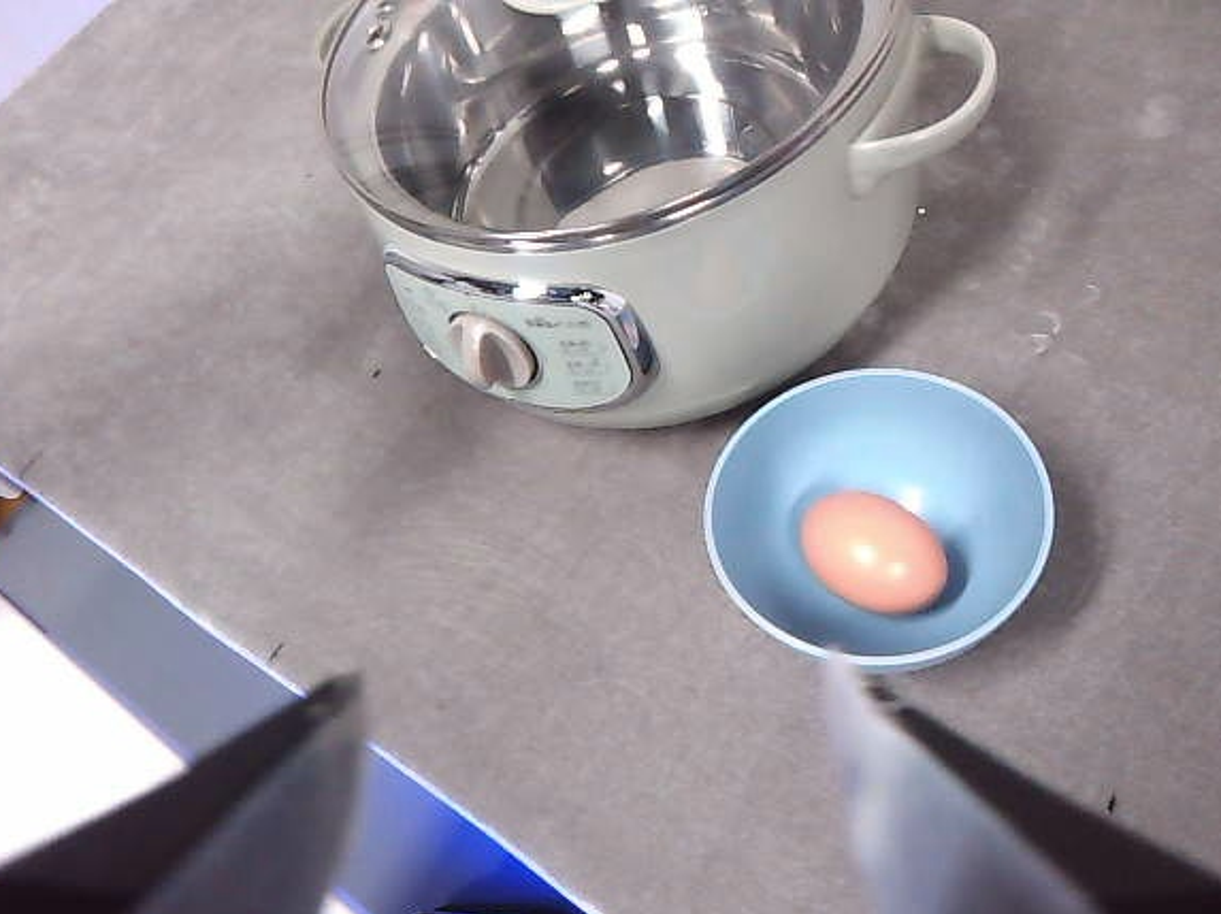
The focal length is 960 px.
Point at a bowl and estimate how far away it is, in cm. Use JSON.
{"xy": [913, 437], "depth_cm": 38.2}
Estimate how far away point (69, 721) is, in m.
0.465
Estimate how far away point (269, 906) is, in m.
0.099
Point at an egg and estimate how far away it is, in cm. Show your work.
Position in the image: (874, 552)
Endpoints: (804, 518), (943, 588)
Apparent size = sqrt((943 - 804)^2 + (588 - 518)^2) = 156 px
Actual size: about 5.7 cm
Depth = focal length * actual size / apparent size = 960 * 5.7 / 156 = 35.1 cm
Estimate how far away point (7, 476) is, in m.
0.555
